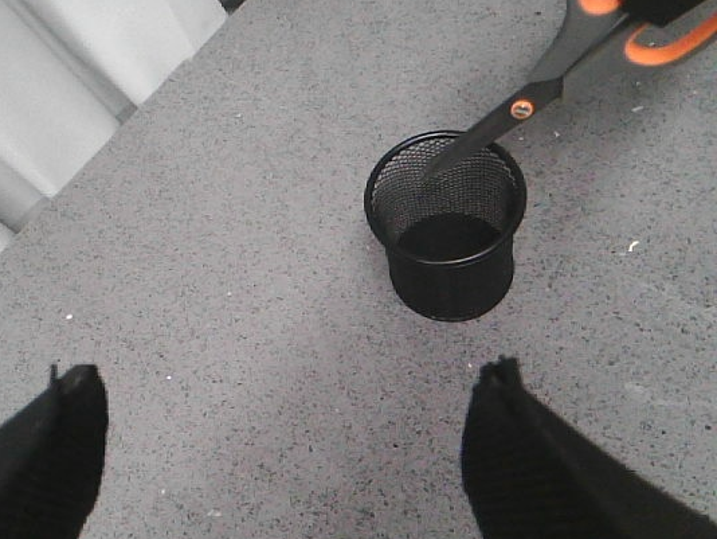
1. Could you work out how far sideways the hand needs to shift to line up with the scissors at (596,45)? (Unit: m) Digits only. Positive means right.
+0.140
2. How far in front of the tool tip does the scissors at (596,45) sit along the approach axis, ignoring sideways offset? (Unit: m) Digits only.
0.206
